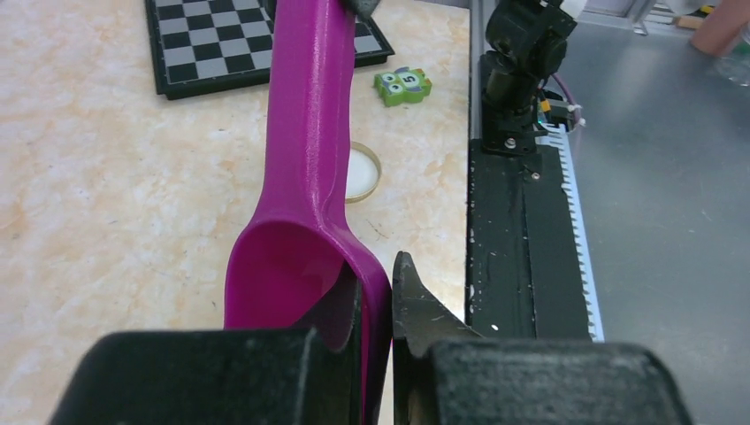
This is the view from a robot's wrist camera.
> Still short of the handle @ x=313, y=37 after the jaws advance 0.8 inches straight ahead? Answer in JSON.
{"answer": true}
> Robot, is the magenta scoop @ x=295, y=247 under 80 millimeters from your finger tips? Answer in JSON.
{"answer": true}
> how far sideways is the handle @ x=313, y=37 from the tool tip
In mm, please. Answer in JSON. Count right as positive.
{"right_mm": -21}
